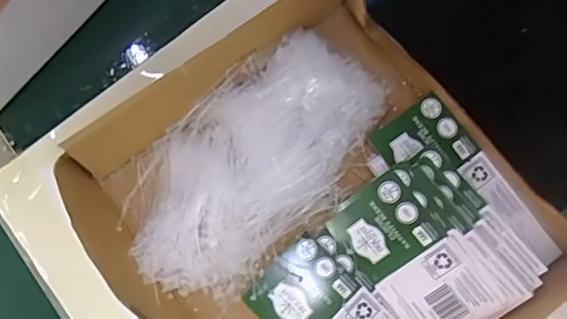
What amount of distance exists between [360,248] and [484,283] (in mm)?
95

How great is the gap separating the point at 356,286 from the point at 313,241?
0.050 meters

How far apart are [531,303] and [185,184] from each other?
275mm

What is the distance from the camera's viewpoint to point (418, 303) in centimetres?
39.6

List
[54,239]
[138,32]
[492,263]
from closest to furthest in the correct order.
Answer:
[492,263] < [54,239] < [138,32]

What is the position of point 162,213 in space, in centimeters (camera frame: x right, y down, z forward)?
(-9.6, 4.3, 40.2)

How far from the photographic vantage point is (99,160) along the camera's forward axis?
401 millimetres

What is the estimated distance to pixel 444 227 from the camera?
380mm

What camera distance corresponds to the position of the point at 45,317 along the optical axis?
479 mm

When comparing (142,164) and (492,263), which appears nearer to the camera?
(492,263)

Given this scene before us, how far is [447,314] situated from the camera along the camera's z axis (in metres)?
0.387

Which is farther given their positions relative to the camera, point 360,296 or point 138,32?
point 138,32

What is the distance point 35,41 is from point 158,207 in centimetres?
18.5

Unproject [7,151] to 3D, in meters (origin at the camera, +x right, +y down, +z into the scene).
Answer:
(-0.239, -0.007, 0.437)

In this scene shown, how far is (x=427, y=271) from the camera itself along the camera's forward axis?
388 mm

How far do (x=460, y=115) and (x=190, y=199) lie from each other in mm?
227

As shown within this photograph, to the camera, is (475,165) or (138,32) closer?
(475,165)

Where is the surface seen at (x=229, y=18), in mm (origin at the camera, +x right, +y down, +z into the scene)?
(-51, -132, 471)

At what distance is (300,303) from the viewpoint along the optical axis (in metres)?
0.398

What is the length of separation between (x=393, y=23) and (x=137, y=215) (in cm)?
35.2

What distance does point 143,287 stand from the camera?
385 millimetres

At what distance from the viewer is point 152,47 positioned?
0.447 metres

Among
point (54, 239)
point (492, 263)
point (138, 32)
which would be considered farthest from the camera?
point (138, 32)
